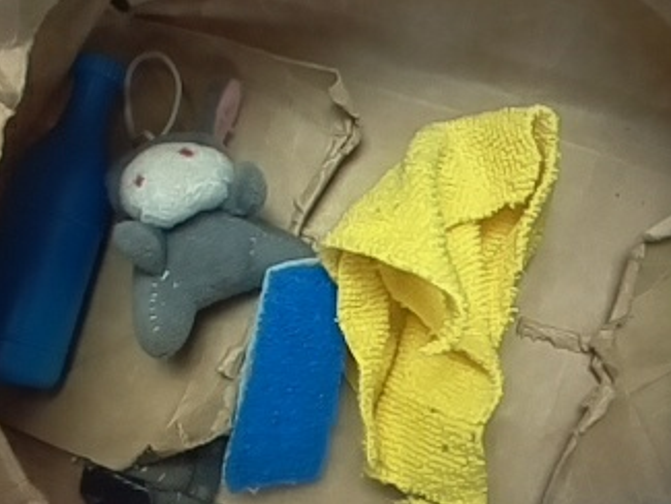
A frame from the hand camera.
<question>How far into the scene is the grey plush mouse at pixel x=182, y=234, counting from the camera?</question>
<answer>The distance from the camera to the grey plush mouse at pixel x=182, y=234 is 20.2 centimeters.</answer>
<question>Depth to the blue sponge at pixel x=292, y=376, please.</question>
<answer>From the look of it, the blue sponge at pixel x=292, y=376 is 19.5 centimeters from the camera.</answer>
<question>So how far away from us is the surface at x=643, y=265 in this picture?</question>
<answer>From where the picture was taken, the surface at x=643, y=265 is about 22.2 centimeters away.</answer>
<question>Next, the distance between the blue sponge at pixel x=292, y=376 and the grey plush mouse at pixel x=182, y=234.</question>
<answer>The distance from the blue sponge at pixel x=292, y=376 to the grey plush mouse at pixel x=182, y=234 is 5.3 centimeters.</answer>
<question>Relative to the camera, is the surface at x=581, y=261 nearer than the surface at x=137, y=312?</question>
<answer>nope</answer>
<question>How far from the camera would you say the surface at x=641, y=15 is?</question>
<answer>From the lens, the surface at x=641, y=15 is about 20.7 centimeters away.</answer>
